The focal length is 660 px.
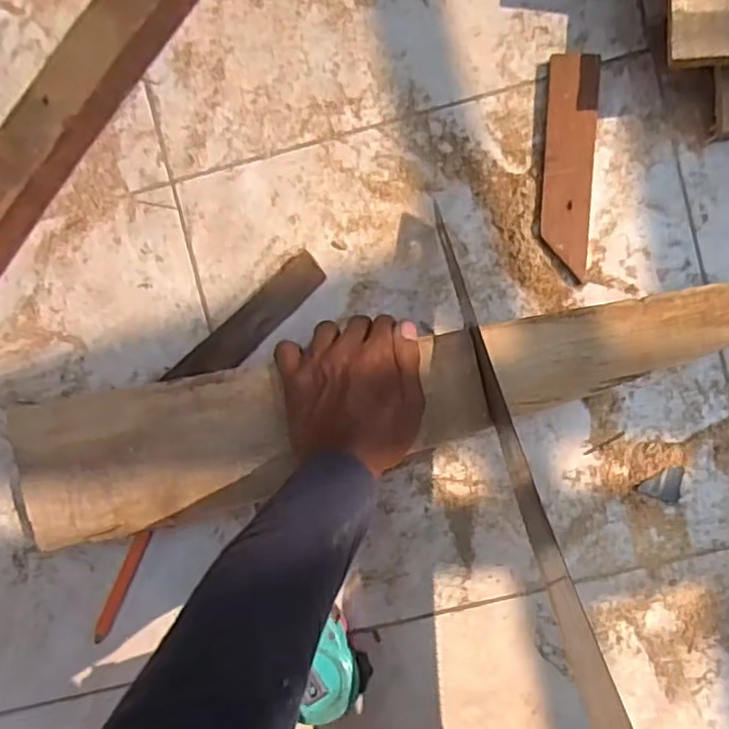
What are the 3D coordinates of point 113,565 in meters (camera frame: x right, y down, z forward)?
(-0.213, 0.176, 0.582)

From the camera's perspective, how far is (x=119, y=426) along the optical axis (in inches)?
20.84

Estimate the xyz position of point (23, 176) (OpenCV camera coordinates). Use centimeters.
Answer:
(-26.5, -14.3, 59.2)

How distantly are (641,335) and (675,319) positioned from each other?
0.026 metres

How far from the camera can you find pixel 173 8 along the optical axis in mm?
595

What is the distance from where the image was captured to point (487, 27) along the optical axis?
22.09 inches

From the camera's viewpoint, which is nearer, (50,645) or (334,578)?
(334,578)

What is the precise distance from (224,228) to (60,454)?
22.2 centimetres

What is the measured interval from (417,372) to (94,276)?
0.993 feet

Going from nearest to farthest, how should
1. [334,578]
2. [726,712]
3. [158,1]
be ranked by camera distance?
[334,578] → [726,712] → [158,1]

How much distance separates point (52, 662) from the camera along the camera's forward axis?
583 mm

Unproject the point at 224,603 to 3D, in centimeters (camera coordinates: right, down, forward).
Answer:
(-6.7, 11.8, 32.2)

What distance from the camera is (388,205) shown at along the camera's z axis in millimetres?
565

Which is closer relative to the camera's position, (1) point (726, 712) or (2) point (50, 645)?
(1) point (726, 712)

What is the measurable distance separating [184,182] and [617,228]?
359 millimetres

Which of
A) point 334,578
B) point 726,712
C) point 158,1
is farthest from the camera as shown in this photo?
point 158,1

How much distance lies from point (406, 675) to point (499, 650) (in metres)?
0.082

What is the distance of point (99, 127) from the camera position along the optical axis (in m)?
0.596

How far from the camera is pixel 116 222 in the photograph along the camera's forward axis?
60.8cm

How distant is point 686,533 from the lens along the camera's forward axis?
0.497m

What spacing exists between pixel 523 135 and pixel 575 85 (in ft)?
0.173

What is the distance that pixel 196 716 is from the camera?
26.4cm
